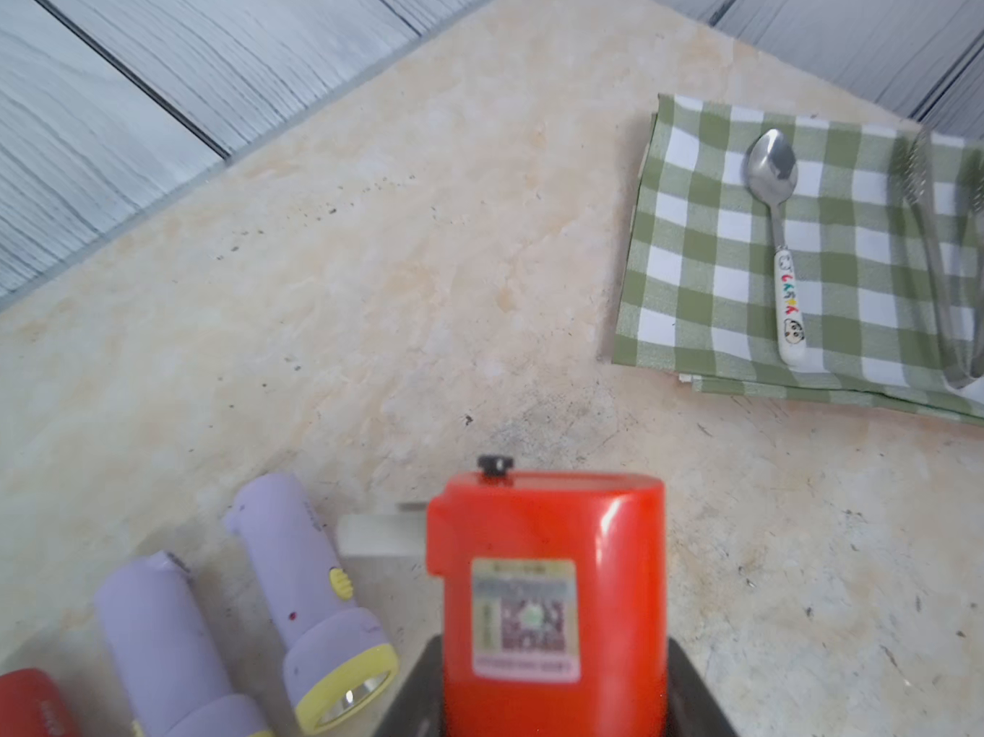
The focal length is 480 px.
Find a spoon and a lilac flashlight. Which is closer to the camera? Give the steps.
Spoon: pixel (769, 168), depth: about 32.1 cm
Lilac flashlight: pixel (153, 649), depth: about 21.5 cm
Compare the depths: 21.5 < 32.1
Closer: lilac flashlight
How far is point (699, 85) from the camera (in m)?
0.40
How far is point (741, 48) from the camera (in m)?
0.41
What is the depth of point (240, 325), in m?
0.32
